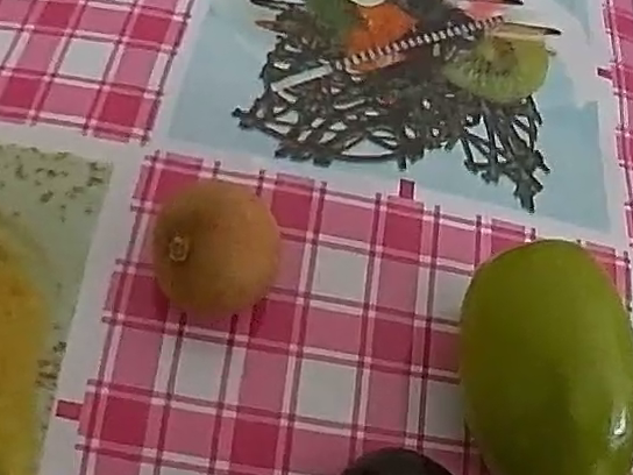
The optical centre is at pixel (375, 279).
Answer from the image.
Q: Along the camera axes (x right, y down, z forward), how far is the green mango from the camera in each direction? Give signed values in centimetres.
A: (2.8, 1.1, 12.4)
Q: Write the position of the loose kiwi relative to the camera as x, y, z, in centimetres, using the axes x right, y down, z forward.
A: (-3.1, -1.2, 12.3)
